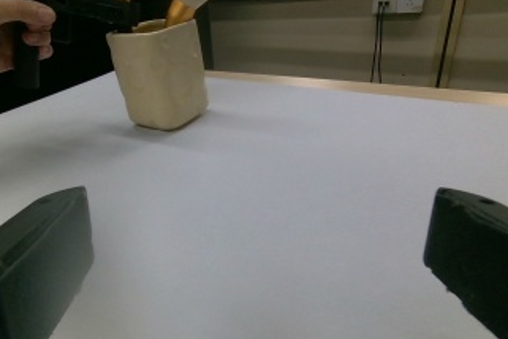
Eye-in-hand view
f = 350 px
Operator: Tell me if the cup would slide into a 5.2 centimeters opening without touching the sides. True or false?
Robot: False.
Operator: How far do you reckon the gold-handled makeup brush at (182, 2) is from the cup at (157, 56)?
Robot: About 6.9 centimeters.
